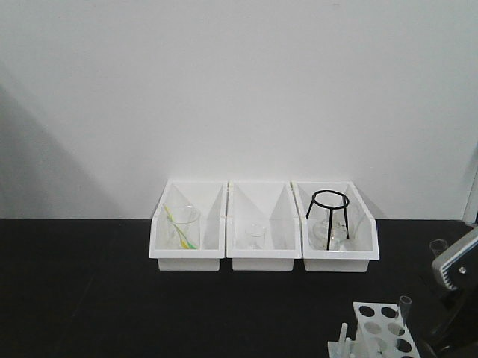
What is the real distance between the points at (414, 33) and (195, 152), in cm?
55.9
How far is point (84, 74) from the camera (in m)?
0.838
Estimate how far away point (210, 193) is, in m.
0.941
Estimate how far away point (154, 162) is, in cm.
91.4
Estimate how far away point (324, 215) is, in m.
0.956
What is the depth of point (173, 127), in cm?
88.0
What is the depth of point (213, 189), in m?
0.935
